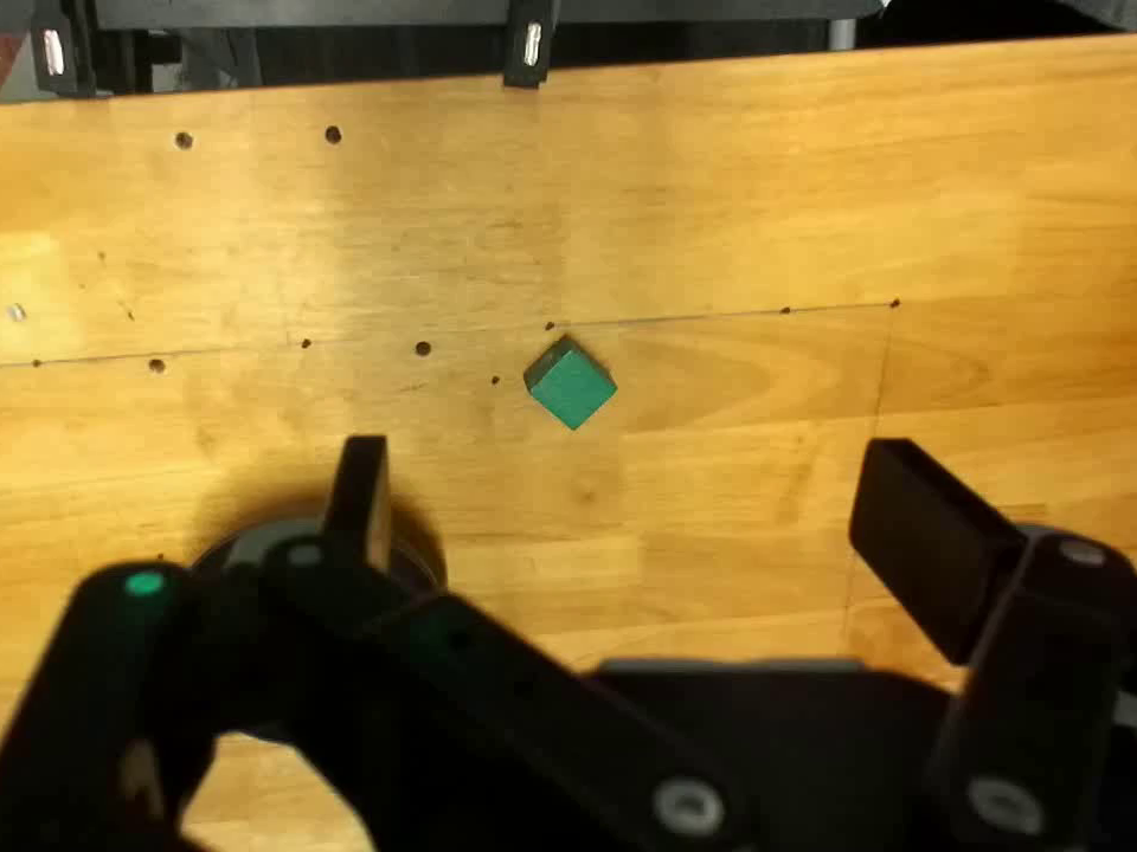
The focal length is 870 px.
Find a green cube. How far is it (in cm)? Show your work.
Location: (569, 382)
Edges: (542, 356), (596, 411)
Span in the image = √((596 - 542)² + (411 - 356)²) = 77 px
Physical span ≈ 4.6 cm
Distance = focal length × physical span / span in the image = 870 × 4.6 / 77 = 52.0 cm
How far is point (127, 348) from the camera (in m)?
0.515
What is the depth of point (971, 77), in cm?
48.0
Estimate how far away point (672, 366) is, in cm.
53.4
